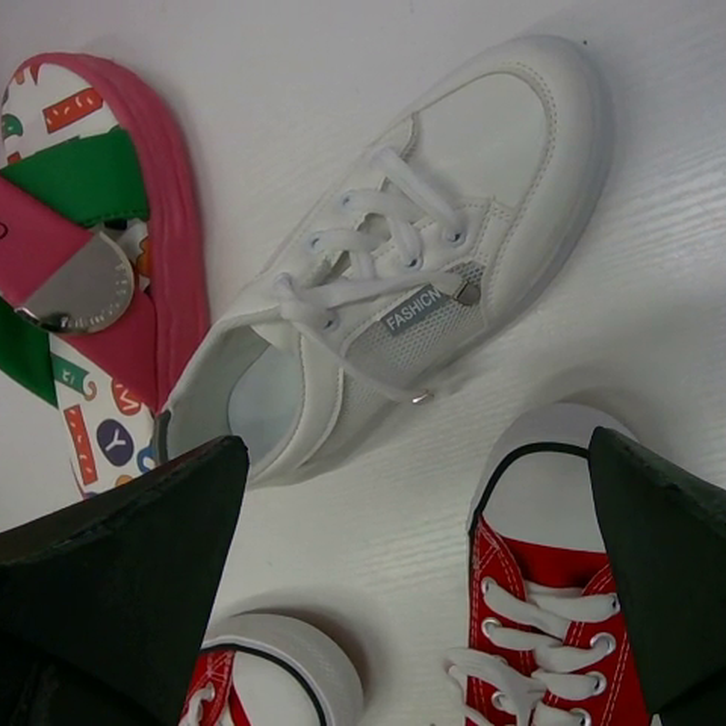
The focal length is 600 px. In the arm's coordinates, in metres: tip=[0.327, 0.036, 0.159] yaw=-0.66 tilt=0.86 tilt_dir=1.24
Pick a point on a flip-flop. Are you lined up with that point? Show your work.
Flip-flop: pixel (93, 189)
Going straight down, the gripper lands at: (530, 388)
Offset right in the picture ≈ -0.195 m
Offset up in the picture ≈ 0.095 m
Picture right, in the arm's axes = (cos(yaw), sin(yaw)) = (cos(-0.66), sin(-0.66)) = (0.790, -0.613)
Picture up, in the arm's axes = (-sin(yaw), cos(yaw)) = (0.613, 0.790)
Move = offset right * picture right + offset up * picture up = -0.195 * (0.790, -0.613) + 0.095 * (0.613, 0.790) = (-0.096, 0.195) m
Target = tip + move = (0.327, 0.036) + (-0.096, 0.195) = (0.231, 0.231) m
Distance to move = sqrt((-0.096)^2 + 0.195^2) = 0.217 m
Lined up (within 0.02 m)? 0.217 >= 0.02, so no
